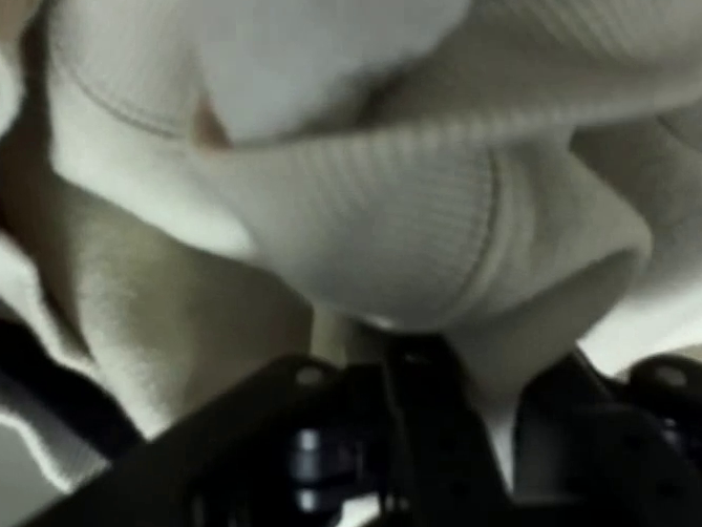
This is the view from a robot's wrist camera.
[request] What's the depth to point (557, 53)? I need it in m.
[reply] About 0.113 m
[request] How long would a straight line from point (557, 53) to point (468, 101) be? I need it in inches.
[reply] About 0.6 in
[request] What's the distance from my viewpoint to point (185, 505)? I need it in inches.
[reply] About 3.7 in
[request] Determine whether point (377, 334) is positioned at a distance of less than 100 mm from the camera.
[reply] No
